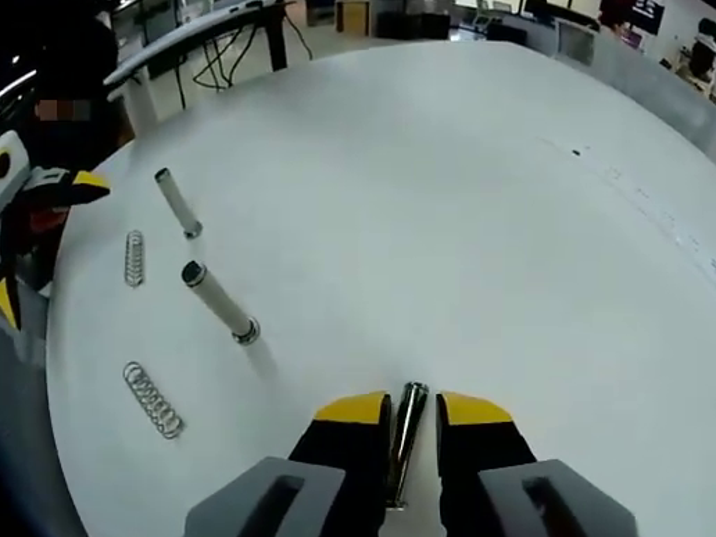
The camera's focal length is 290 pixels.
Where in the image do you see a pin, and how far from the camera (in centimeters)? Not visible? Then just say 'skip'. -> <405, 446>, 10.9 centimeters
Let me know the depth of the point at <229, 174>. Give it in centimeters. Just the number. -> 25.4
How far does the point at <569, 150> lie from the point of view of this shot? Give it in centimeters. Just the number. -> 25.1
